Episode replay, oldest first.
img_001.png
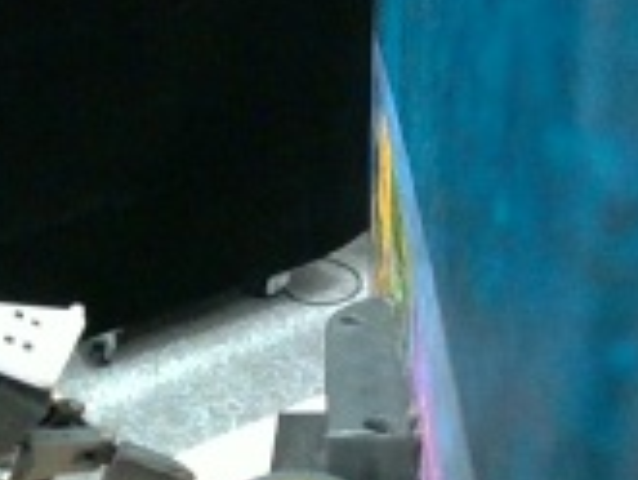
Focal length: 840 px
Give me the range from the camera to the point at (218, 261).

Maybe 1.64m.

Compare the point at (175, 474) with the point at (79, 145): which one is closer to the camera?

Closer: the point at (175, 474)

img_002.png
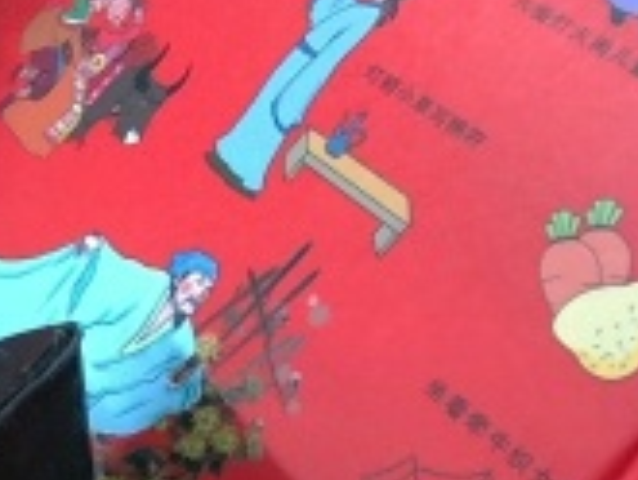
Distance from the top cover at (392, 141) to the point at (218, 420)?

It's about 0.03m.

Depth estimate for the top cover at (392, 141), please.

Around 0.09m.

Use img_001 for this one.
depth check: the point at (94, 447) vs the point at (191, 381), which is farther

The farther one is the point at (191, 381).

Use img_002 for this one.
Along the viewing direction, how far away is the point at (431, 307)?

Roughly 0.08m.

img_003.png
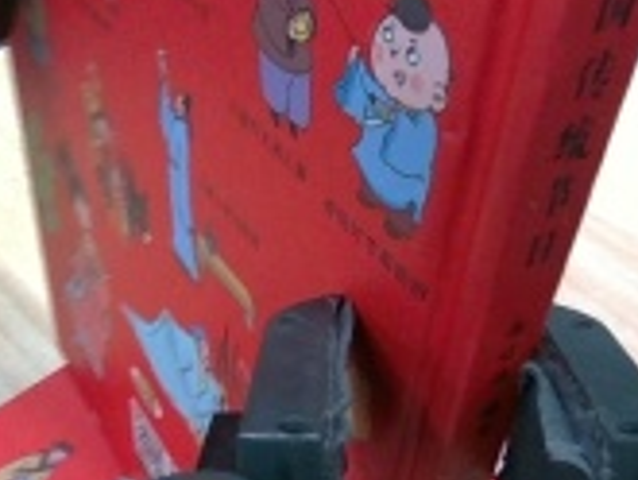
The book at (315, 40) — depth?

0.09m from the camera.

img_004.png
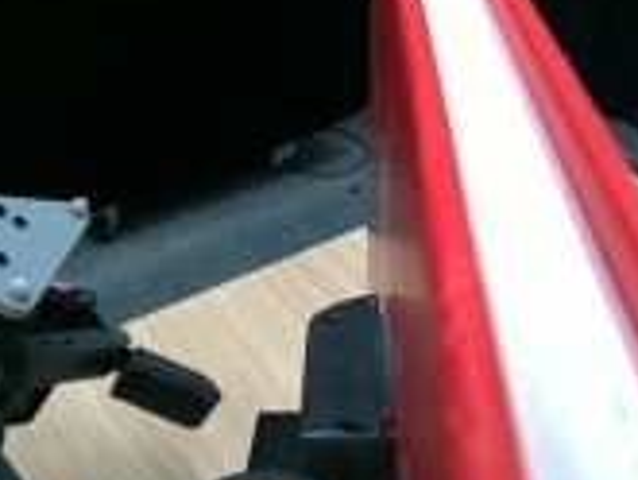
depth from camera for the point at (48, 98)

The camera is 1.33m from the point at (48, 98).

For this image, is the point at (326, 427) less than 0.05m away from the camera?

No.

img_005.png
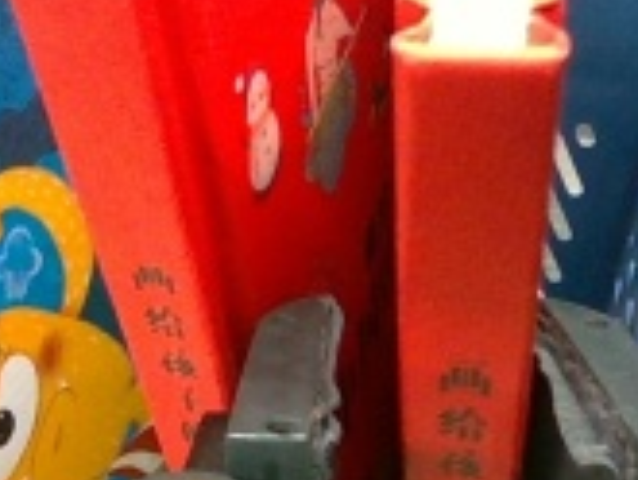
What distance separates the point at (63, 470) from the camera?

Looks like 0.21m.

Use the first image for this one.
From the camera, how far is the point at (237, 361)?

Roughly 1.66m.

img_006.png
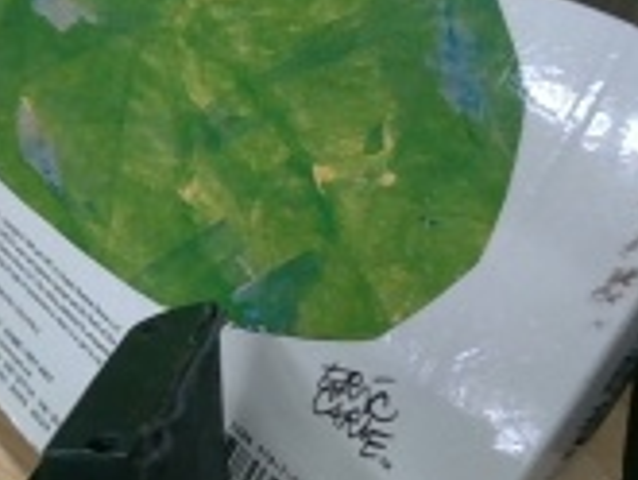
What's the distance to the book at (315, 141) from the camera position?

0.09m, roughly.

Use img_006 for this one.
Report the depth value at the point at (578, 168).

0.08m or so.

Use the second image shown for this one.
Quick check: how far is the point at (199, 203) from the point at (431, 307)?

0.03m or so.

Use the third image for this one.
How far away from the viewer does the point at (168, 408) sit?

Maybe 0.20m.

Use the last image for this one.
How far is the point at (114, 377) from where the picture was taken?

Looks like 0.08m.

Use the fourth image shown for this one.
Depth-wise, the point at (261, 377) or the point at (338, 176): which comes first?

Going with the point at (261, 377).

